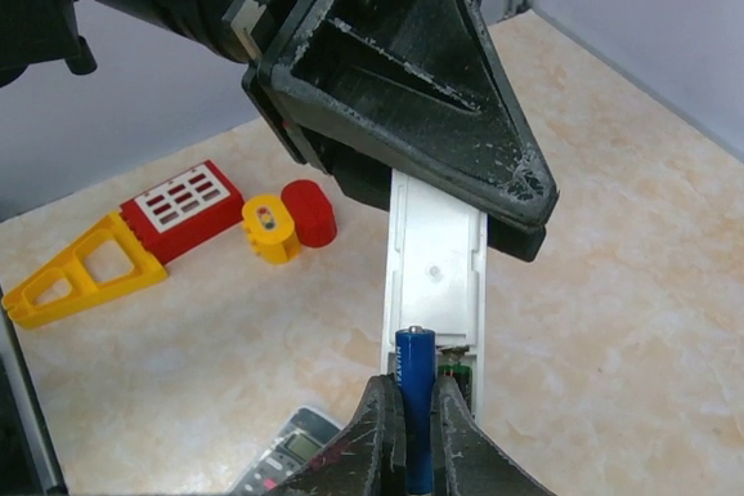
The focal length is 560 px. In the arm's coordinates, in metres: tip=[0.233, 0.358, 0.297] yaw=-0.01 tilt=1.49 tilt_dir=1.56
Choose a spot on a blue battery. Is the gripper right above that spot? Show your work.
Blue battery: pixel (416, 353)
Spot straight below the gripper: (419, 389)
Error right in the picture ≈ 0.000 m
Error up in the picture ≈ 0.003 m
Picture right, in the arm's axes = (cos(yaw), sin(yaw)) = (cos(-0.01), sin(-0.01)) = (1.000, -0.010)
Picture up, in the arm's axes = (-sin(yaw), cos(yaw)) = (0.010, 1.000)
Move = error right × picture right + error up × picture up = 0.000 × (1.000, -0.010) + 0.003 × (0.010, 1.000) = (0.000, 0.003) m
New position = tip + move = (0.233, 0.358) + (0.000, 0.003) = (0.233, 0.361) m
Distance to move = √(0.000² + 0.003²) = 0.003 m
Lined up (within 0.02 m)? 0.003 < 0.02, so yes
